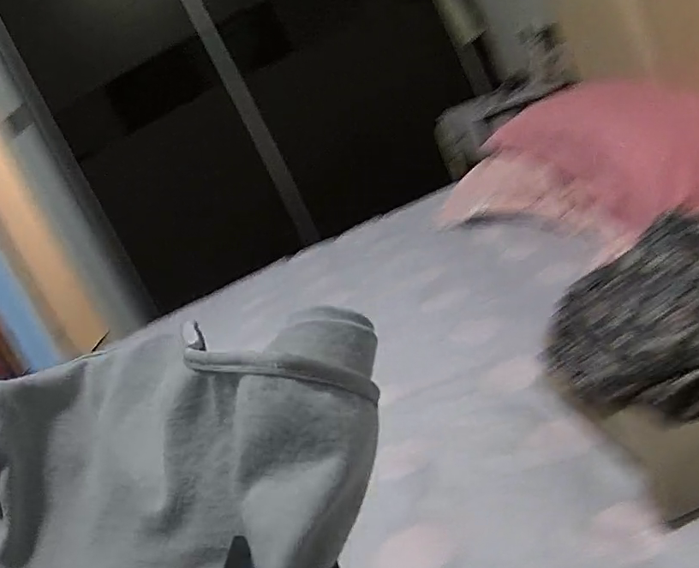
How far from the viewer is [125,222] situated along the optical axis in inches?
102.18

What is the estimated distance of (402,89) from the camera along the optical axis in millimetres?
2604

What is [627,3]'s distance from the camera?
4.317 ft

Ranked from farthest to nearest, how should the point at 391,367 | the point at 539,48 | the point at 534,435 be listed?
the point at 539,48, the point at 391,367, the point at 534,435

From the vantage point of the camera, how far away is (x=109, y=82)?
245.3 centimetres

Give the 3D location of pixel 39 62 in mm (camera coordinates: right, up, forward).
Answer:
(-1265, 993, 2387)

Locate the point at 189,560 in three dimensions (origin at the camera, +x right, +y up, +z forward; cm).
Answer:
(-3.7, -6.4, 13.7)

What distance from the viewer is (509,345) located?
775 mm

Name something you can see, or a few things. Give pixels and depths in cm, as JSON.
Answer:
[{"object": "pink pillow", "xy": [664, 152], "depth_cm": 83.5}]

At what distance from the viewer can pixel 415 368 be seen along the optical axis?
823 mm

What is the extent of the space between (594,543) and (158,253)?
2.451m

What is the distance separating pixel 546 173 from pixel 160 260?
189.9 cm

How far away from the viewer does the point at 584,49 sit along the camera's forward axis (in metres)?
1.631

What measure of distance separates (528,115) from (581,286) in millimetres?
731

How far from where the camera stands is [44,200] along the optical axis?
2510 mm

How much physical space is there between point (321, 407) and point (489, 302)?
0.812m

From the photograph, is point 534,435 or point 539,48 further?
point 539,48

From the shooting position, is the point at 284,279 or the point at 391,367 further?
the point at 284,279
